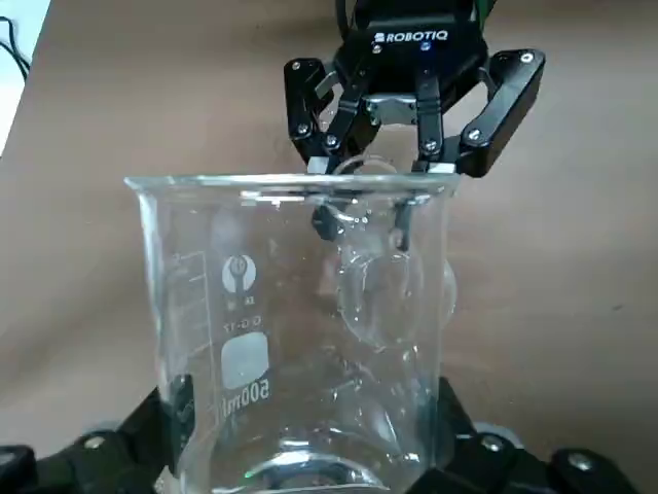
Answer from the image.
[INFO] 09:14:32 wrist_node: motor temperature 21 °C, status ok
Question: What's the depth to the point at (x=578, y=146)? Use millimetres. Roughly is fine. Tell me briefly.
Answer: Depth: 422 millimetres.

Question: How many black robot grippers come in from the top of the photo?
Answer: Just one

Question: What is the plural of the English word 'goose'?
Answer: The plural of 'goose' is 'geese'.

Question: Of the point at (x=332, y=394) and the point at (x=71, y=347), which one is farther from the camera? Answer in a sentence.
Answer: That's the point at (x=71, y=347).

Question: nearer the camera? the point at (x=509, y=195) or the spot at (x=380, y=294)
Answer in a sentence.
Answer: The nearer one is the spot at (x=380, y=294).

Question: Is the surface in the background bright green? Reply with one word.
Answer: No

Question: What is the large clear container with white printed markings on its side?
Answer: It is a glass beaker.

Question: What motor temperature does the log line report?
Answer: 21 °C

Question: Guess how far the point at (x=33, y=360) is from the lens. Use millimetres. Roughly is fine. Answer in a sentence.
Answer: The depth is 378 millimetres.

